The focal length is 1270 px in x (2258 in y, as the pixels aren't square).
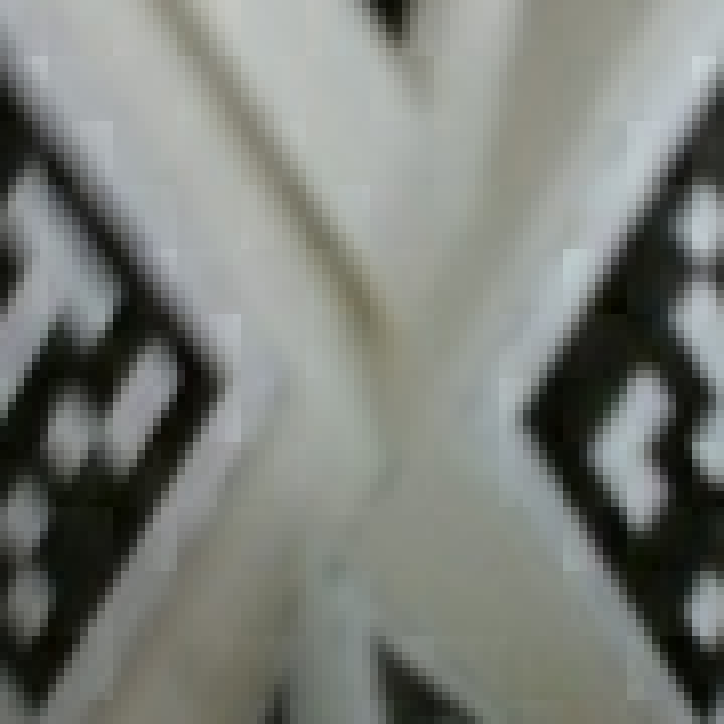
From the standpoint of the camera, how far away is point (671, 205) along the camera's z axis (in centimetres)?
8.4

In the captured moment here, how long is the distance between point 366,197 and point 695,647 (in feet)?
0.097

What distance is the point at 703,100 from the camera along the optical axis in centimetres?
8.3

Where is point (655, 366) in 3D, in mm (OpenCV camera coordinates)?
(20, 0, 86)

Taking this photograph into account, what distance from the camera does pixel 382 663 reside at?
0.082 m

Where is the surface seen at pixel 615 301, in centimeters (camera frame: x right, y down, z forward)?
(1.7, -0.2, 8.5)

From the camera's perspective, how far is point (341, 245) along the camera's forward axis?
0.091 metres

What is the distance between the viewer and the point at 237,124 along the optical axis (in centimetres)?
8.7

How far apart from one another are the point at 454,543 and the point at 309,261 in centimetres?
1.5

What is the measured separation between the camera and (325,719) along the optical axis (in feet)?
0.248

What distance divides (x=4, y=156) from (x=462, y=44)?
32 mm

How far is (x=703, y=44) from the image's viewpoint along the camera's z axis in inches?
3.25

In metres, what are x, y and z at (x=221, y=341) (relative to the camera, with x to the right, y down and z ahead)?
(-0.009, -0.001, 0.083)

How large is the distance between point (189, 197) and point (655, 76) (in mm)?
30

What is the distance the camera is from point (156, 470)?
0.084 m

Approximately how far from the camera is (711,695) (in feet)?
0.300
